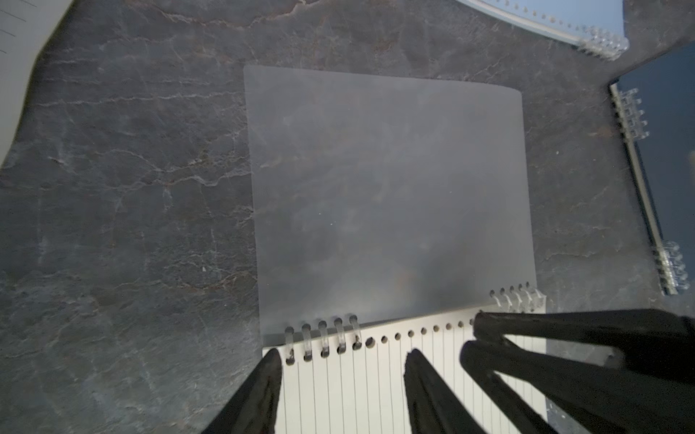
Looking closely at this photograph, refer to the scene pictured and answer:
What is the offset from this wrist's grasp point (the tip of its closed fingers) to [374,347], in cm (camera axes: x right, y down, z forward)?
(1.9, 2.6, 6.0)

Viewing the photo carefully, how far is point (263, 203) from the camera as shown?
5.51 inches

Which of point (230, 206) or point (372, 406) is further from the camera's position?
point (372, 406)

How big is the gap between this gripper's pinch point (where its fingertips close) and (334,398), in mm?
74

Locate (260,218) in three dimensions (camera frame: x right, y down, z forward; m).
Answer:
(-0.049, 0.000, 0.139)

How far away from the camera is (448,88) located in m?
0.177

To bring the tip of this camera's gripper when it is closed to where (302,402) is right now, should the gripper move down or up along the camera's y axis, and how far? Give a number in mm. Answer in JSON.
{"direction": "down", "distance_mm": 50}

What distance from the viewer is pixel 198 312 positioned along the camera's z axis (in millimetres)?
130

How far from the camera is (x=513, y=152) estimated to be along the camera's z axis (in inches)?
7.61

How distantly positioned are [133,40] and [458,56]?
202mm

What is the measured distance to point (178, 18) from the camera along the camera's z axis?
0.130m

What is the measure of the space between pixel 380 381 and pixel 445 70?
0.206 m

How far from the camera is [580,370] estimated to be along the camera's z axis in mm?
94

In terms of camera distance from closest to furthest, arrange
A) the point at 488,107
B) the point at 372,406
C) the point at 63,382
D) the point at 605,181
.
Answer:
1. the point at 63,382
2. the point at 372,406
3. the point at 488,107
4. the point at 605,181

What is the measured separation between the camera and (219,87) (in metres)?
0.135

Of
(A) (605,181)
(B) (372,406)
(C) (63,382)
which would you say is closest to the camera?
(C) (63,382)

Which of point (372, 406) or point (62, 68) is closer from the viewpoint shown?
point (62, 68)

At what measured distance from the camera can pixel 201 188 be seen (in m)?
0.131

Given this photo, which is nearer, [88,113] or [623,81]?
[88,113]

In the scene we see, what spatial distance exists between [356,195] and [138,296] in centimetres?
12.7

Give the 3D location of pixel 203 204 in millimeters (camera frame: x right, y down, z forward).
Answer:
(-76, -8, 131)

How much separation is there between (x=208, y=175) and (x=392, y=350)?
0.149m

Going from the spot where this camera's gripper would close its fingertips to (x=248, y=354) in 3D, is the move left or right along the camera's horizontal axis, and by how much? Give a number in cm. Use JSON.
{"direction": "left", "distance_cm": 5.4}

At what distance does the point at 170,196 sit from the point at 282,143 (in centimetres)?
6.5

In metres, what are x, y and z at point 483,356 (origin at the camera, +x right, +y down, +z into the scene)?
(0.067, 0.062, 0.118)

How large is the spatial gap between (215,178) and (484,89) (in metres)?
0.200

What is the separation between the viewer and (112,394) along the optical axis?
0.119m
